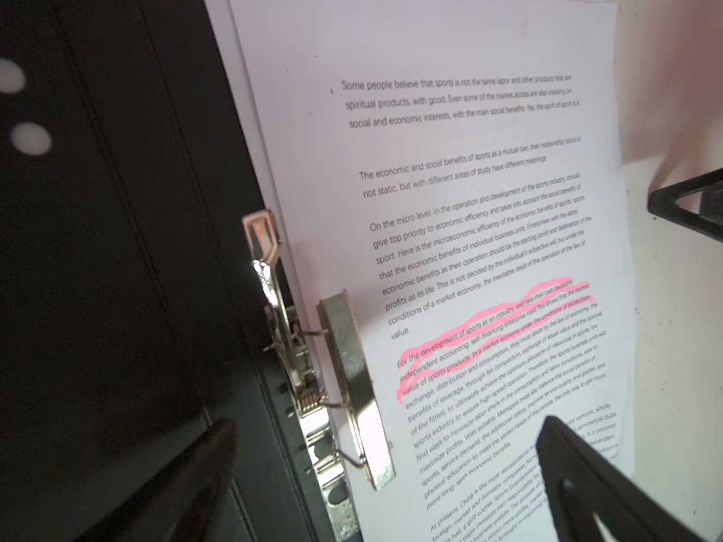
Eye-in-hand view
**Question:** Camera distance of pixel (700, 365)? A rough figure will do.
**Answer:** The depth is 26 cm.

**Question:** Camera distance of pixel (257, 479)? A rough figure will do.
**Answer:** The depth is 12 cm.

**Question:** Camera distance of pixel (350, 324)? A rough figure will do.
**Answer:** The depth is 11 cm.

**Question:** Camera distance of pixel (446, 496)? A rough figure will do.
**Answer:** The depth is 16 cm.

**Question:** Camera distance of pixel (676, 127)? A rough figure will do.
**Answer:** The depth is 21 cm.

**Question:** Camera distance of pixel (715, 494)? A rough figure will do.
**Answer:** The depth is 31 cm.

